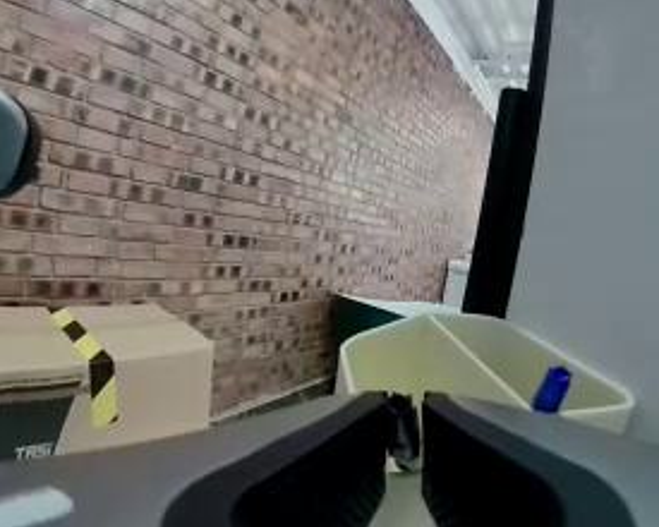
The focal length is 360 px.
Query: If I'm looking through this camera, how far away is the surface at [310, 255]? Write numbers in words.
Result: six feet
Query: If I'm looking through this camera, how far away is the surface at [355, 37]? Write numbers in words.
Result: five feet
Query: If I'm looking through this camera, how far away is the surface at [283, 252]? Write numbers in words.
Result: five feet
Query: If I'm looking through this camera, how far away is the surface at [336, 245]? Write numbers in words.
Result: six feet
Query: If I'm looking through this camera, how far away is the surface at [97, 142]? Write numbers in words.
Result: three feet
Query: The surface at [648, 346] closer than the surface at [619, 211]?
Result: yes
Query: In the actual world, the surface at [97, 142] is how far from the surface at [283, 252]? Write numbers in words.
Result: three feet
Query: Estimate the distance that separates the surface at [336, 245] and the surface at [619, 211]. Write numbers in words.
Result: six feet
